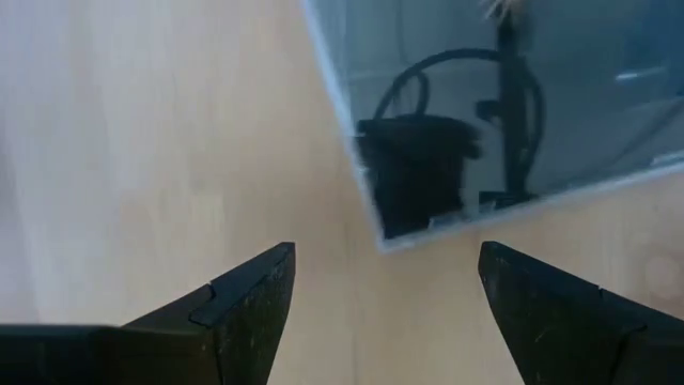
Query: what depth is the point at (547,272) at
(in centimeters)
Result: The point at (547,272) sits about 7.8 cm away.
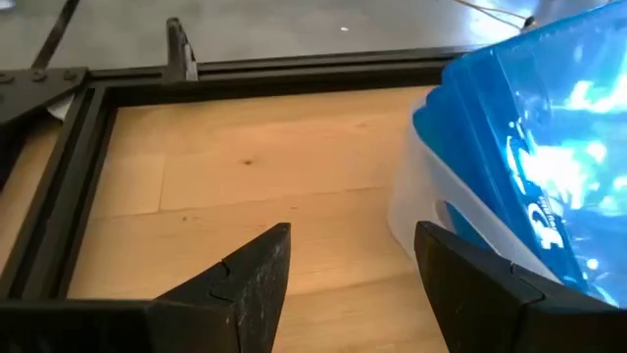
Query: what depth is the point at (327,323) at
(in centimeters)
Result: The point at (327,323) sits about 16.9 cm away.
